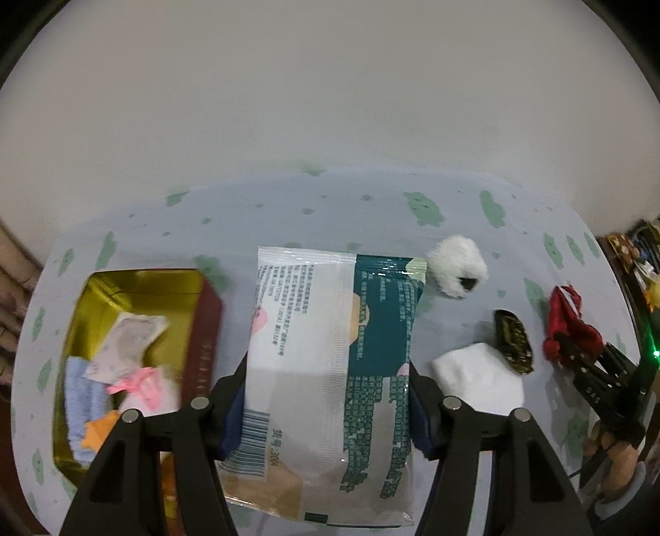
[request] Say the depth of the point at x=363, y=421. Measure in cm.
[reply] 8.1 cm
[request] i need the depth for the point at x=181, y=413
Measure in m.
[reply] 0.067 m
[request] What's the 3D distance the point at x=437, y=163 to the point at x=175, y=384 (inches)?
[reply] 17.5 in
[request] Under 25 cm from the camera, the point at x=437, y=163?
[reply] no
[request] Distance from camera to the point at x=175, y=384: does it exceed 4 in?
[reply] yes
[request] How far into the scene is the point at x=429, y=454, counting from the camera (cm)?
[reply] 6.3 cm
